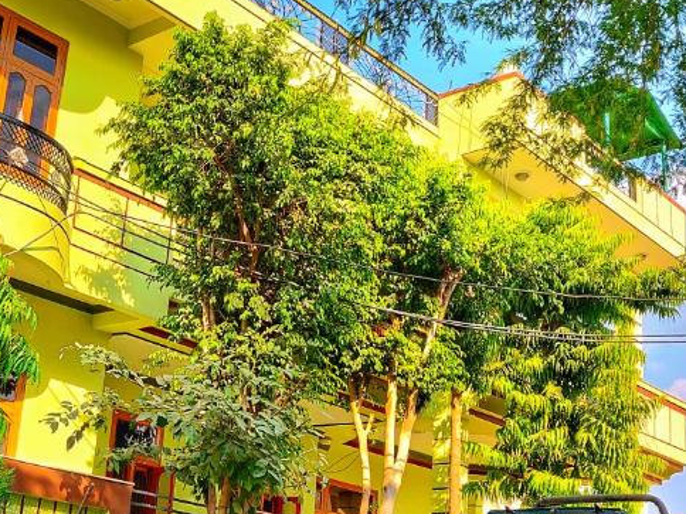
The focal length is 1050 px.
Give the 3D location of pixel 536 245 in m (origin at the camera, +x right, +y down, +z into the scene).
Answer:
(2.97, -0.17, 16.71)

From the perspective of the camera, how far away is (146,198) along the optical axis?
15.0 meters

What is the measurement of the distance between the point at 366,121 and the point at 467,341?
3.84 metres

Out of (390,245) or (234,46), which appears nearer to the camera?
(234,46)

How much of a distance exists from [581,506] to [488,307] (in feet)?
19.5

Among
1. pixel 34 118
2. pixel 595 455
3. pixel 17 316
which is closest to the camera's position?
pixel 17 316

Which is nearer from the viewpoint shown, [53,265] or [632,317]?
[53,265]

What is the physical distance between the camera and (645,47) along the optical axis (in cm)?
804

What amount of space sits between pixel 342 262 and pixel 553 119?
4.28 m

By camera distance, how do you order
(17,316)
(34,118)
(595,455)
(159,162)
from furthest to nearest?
(595,455)
(34,118)
(159,162)
(17,316)

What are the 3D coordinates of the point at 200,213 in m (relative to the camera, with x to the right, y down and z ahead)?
(-1.65, -0.51, 11.97)

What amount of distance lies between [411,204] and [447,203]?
66 centimetres

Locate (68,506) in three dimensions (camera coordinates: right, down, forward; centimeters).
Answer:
(-274, 250, 1021)

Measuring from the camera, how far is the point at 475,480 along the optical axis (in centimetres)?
1945

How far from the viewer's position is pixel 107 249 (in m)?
14.3

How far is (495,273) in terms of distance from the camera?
15.9 m

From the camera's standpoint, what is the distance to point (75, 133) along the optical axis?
15.2 meters

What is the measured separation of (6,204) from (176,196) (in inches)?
80.4

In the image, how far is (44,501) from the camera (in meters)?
9.99

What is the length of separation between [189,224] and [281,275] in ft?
4.07

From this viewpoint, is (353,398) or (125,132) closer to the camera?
(125,132)

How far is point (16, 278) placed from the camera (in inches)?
519

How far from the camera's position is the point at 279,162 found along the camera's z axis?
38.2 feet
